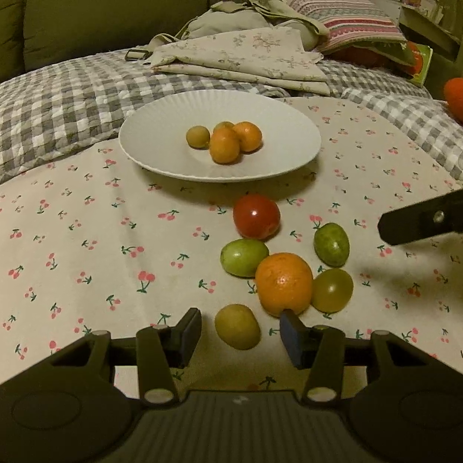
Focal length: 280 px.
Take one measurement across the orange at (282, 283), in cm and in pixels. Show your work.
Real size ~ 3.5 cm
Endpoints: (256, 287), (312, 280)
Size in pixels = sqrt((312 - 256)**2 + (287 - 280)**2) = 56 px
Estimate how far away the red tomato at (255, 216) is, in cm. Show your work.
Real size ~ 3.7 cm
Endpoints: (233, 216), (280, 216)
Size in pixels = 280 - 233 = 47 px
Distance = focal length * real size / size in pixels = 280 * 3.7 / 47 = 22.0 cm
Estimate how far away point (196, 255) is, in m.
0.207
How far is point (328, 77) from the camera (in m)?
0.438
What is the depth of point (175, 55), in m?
0.323
